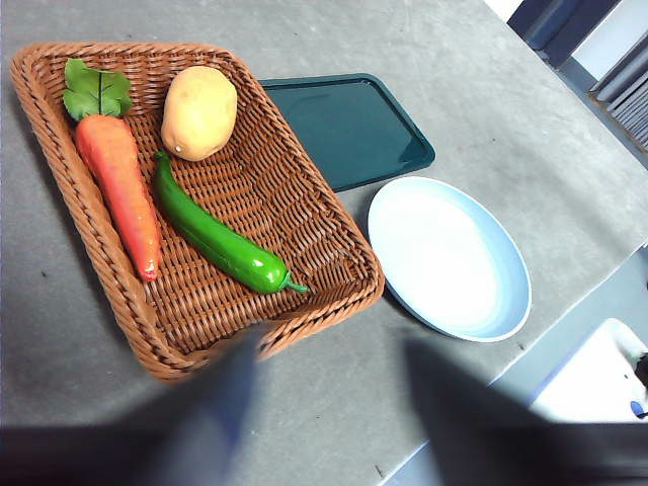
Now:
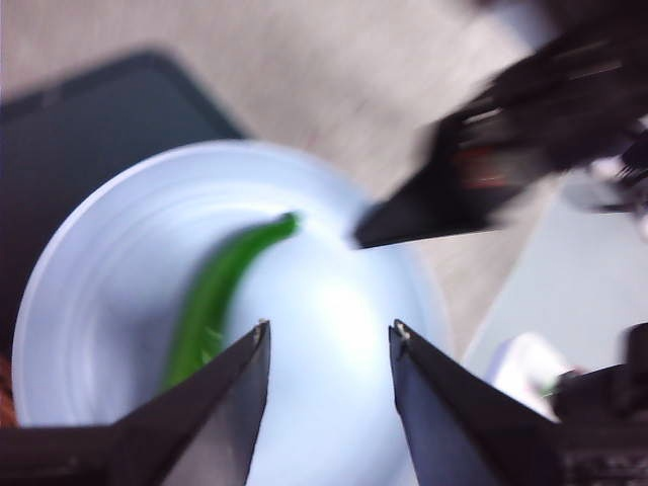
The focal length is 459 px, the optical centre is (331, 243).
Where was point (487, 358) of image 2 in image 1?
[581, 320]
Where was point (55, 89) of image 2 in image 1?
[318, 77]
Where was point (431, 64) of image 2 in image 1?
[549, 126]
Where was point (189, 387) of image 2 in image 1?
on the gripper
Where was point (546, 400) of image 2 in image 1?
[629, 364]
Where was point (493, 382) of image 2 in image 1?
[585, 336]
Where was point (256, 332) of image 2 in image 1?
on the gripper
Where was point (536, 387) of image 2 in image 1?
[625, 354]
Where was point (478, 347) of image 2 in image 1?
[574, 309]
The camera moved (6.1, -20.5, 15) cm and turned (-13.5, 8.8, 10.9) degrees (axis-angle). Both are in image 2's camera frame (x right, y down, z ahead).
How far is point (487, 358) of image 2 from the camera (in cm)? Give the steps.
Same point in image 1: (581, 320)
Lens distortion: small
Without the rotation = (581, 320) rotated by (13.5, -8.8, -10.9) degrees = (495, 171)
Shift in y = 171 - 358 = -187 px
Pixels from centre = 171 - 243 = -72 px
Depth = (focal length · move down - pixels from centre · move ahead) / shift = (459 · (-20.5) - (-72) · 15) / (-187) = (-9409.5 - (-1080)) / (-187) = -8329.5 / (-187) = 44.5 cm
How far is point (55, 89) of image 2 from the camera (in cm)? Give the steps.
Same point in image 1: (318, 77)
Lens distortion: small
Without the rotation = (318, 77) rotated by (13.5, -8.8, -10.9) degrees = (193, -51)
Shift in y = -51 - 89 = -140 px
Pixels from centre = -51 - 243 = -294 px
Depth = (focal length · move down - pixels from centre · move ahead) / shift = (459 · (-20.5) - (-294) · 15) / (-140) = (-9409.5 - (-4410)) / (-140) = -4999.5 / (-140) = 35.7 cm
